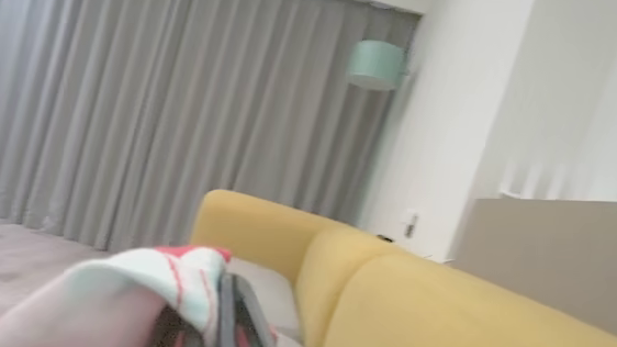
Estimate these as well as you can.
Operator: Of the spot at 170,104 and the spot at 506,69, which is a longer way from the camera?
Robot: The spot at 170,104.
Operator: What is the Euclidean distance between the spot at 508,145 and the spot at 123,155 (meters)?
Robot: ~2.65m.
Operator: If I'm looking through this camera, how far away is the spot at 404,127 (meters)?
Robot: ~3.20m.
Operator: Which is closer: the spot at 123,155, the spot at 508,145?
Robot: The spot at 508,145.
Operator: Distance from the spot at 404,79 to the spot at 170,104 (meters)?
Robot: ~1.54m.
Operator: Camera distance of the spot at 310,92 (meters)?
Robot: ~3.83m.
